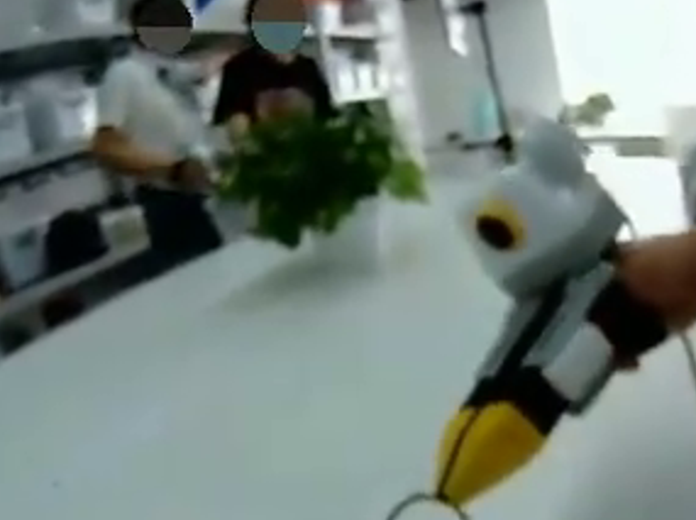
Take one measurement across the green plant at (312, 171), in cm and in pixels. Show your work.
Real size: about 30.7 cm
Opposite edges: (234, 200), (397, 140)
Size in pixels = sqrt((397 - 234)^2 + (200 - 140)^2) = 174 px
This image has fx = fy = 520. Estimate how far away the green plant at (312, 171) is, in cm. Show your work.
Depth = focal length * real size / size in pixels = 520 * 30.7 / 174 = 91.7 cm
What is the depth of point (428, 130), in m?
4.93
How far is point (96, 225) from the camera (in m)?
2.11
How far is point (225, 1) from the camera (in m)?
3.01
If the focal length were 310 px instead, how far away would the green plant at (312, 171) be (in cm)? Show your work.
Depth = focal length * real size / size in pixels = 310 * 30.7 / 174 = 54.7 cm
